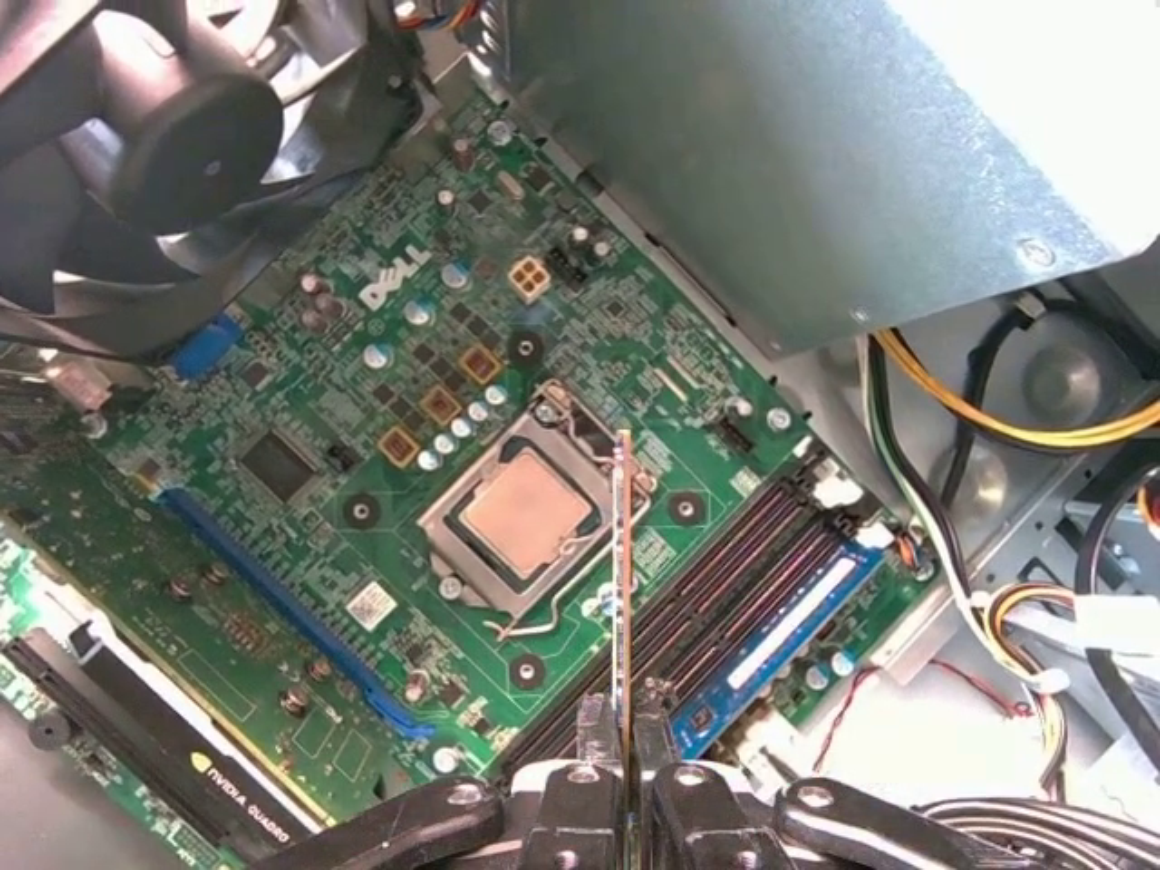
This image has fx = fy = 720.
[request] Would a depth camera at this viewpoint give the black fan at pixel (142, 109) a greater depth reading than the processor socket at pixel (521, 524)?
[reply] no
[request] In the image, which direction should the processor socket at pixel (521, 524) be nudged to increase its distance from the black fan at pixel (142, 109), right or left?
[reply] right
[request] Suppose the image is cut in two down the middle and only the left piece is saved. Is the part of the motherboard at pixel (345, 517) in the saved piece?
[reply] yes
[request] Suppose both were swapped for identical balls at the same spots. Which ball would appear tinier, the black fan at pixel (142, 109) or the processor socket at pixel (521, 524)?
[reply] the processor socket
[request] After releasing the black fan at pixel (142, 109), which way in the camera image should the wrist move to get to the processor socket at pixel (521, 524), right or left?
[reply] right
